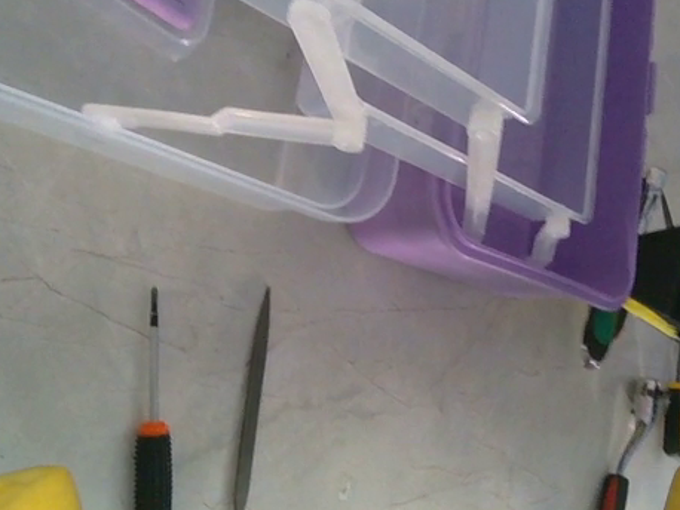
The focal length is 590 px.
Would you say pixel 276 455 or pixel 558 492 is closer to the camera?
pixel 276 455

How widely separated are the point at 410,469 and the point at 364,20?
23.2 cm

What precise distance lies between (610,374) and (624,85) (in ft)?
0.70

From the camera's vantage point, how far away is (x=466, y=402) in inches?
12.76

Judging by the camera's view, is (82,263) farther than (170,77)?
No

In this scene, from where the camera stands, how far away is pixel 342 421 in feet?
0.89

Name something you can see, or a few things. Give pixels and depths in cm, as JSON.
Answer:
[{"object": "orange-handled screwdriver", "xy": [150, 492], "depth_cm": 20.9}, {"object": "lid", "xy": [198, 85], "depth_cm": 24.0}]

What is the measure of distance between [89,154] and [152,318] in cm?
6.3

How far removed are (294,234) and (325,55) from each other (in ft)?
0.42

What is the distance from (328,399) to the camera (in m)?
0.27

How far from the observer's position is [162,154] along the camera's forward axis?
0.23m

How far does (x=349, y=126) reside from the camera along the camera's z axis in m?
0.17

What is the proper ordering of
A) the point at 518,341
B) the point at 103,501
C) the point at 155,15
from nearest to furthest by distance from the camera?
1. the point at 103,501
2. the point at 155,15
3. the point at 518,341

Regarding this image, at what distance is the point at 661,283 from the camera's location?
324 mm

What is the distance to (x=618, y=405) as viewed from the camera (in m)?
0.42

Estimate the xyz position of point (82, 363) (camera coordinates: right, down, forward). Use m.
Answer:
(-0.090, 0.039, 0.207)

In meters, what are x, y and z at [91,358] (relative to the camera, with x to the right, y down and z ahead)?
(-0.088, 0.037, 0.209)

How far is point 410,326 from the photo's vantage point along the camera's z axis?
0.989 feet
